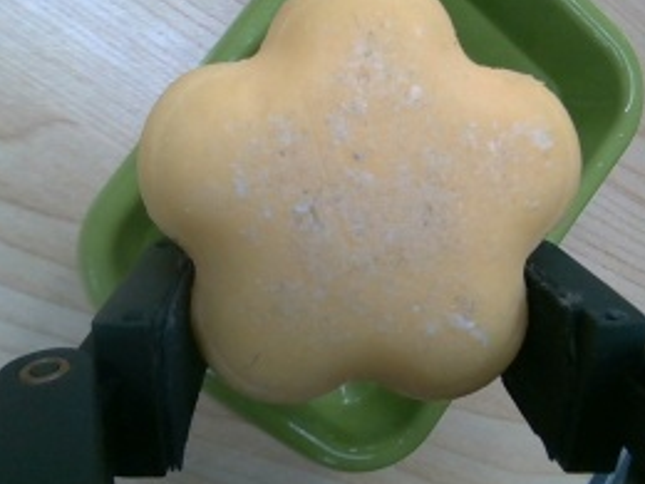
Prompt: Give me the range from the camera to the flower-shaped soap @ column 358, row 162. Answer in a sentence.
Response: Seen from the camera, the flower-shaped soap @ column 358, row 162 lies at a depth of 2.9 in.

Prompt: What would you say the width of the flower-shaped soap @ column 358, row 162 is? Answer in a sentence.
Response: The flower-shaped soap @ column 358, row 162 measures 2.5 in across.

